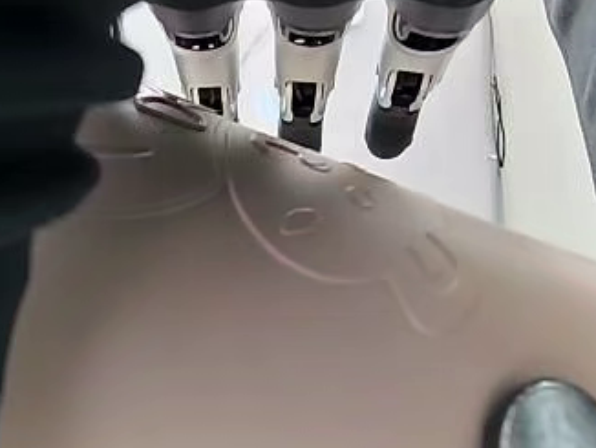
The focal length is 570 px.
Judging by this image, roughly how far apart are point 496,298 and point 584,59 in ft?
1.41

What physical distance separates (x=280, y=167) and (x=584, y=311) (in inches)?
2.03

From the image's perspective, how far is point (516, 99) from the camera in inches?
25.97

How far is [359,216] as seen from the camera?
0.09 m

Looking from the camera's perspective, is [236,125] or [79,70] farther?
[236,125]

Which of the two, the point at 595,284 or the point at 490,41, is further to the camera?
the point at 490,41

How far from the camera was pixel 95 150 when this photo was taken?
3.37 inches

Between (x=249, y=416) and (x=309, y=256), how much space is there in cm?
2.5

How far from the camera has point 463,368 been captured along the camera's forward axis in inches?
3.43

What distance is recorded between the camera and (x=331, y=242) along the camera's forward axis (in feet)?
0.29

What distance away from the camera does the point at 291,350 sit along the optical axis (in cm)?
8.1

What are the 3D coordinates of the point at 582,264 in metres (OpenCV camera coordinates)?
(0.047, 0.007, 0.100)

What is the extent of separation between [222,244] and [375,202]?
1.03 inches

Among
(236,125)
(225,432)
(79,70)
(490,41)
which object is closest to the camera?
(79,70)

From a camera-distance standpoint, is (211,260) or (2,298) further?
(211,260)

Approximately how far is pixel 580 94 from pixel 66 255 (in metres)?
0.47

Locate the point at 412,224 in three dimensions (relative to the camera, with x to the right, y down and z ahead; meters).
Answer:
(0.018, 0.000, 0.093)

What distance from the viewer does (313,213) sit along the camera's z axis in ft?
0.29

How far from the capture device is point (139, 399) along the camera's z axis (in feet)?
0.25

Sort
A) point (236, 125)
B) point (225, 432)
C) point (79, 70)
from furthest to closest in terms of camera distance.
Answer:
point (236, 125) > point (225, 432) > point (79, 70)

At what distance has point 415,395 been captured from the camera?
3.34 inches

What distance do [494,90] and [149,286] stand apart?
71.8cm

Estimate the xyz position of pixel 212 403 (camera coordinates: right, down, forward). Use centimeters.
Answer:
(-1.2, 2.5, 7.8)
